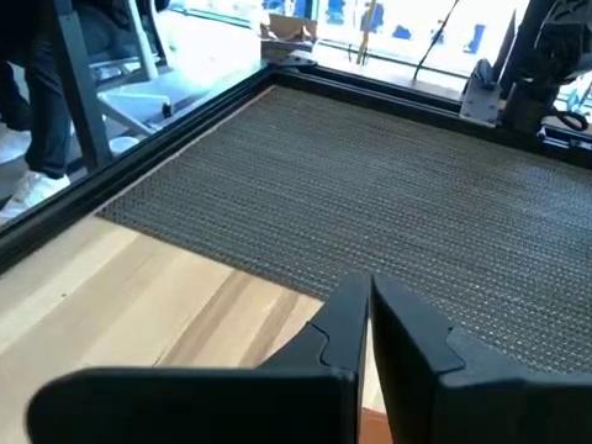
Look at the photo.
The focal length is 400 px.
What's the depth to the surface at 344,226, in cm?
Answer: About 36.8 cm.
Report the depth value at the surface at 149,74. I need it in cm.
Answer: Looks like 176.9 cm.
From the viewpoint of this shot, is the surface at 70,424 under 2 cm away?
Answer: no
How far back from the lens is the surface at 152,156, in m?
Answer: About 0.424 m from the camera.
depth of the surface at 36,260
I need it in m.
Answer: Close to 0.314 m.
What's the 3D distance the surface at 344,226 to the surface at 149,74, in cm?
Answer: I'd say 167.5 cm.
